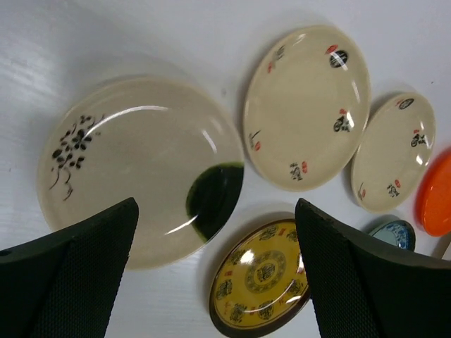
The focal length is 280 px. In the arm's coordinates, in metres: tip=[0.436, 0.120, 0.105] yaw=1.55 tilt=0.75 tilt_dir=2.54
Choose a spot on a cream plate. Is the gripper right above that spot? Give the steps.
Cream plate: pixel (392, 158)
Where the gripper would land: (169, 165)
Gap right in the picture ≈ 0.290 m
Gap up in the picture ≈ -0.020 m (as if seen from straight overhead; perspective puts the point's pixel above the landing spot)
Picture right, in the arm's axes = (cos(yaw), sin(yaw)) = (cos(1.55), sin(1.55)) = (0.021, 1.000)
Picture up, in the arm's axes = (-sin(yaw), cos(yaw)) = (-1.000, 0.021)
Move = gap right × picture right + gap up × picture up = 0.290 × (0.021, 1.000) + (-0.020) × (-1.000, 0.021) = (0.026, 0.290) m
Target = tip + move = (0.436, 0.120) + (0.026, 0.290) = (0.462, 0.410) m
Length of the move = √(0.026² + 0.290²) = 0.291 m
Lined up (within 0.02 m)? 0.291 ≥ 0.02, so no
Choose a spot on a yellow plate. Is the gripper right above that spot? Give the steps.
Yellow plate: pixel (261, 289)
Where the gripper would land: (169, 165)
Gap right in the picture ≈ 0.098 m
Gap up in the picture ≈ -0.155 m
Picture right, in the arm's axes = (cos(yaw), sin(yaw)) = (cos(1.55), sin(1.55)) = (0.021, 1.000)
Picture up, in the arm's axes = (-sin(yaw), cos(yaw)) = (-1.000, 0.021)
Move = gap right × picture right + gap up × picture up = 0.098 × (0.021, 1.000) + (-0.155) × (-1.000, 0.021) = (0.157, 0.095) m
Target = tip + move = (0.436, 0.120) + (0.157, 0.095) = (0.593, 0.215) m
Length of the move = √(0.157² + 0.095²) = 0.184 m
Lined up (within 0.02 m)? 0.184 ≥ 0.02, so no
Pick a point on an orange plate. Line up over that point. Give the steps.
Orange plate: pixel (433, 208)
Where the gripper would land: (169, 165)
Gap right in the picture ≈ 0.412 m
Gap up in the picture ≈ -0.110 m
Picture right, in the arm's axes = (cos(yaw), sin(yaw)) = (cos(1.55), sin(1.55)) = (0.021, 1.000)
Picture up, in the arm's axes = (-sin(yaw), cos(yaw)) = (-1.000, 0.021)
Move = gap right × picture right + gap up × picture up = 0.412 × (0.021, 1.000) + (-0.110) × (-1.000, 0.021) = (0.119, 0.410) m
Target = tip + move = (0.436, 0.120) + (0.119, 0.410) = (0.555, 0.530) m
Length of the move = √(0.119² + 0.410²) = 0.427 m
Lined up to begin with (within 0.02 m)? 0.427 ≥ 0.02, so no
